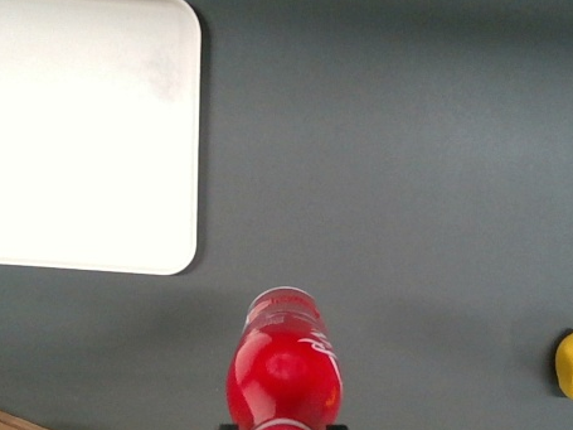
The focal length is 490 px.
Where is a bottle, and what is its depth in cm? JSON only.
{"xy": [283, 380], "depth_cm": 18.1}
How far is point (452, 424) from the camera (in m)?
0.56
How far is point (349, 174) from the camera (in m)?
0.49
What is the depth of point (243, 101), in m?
0.47
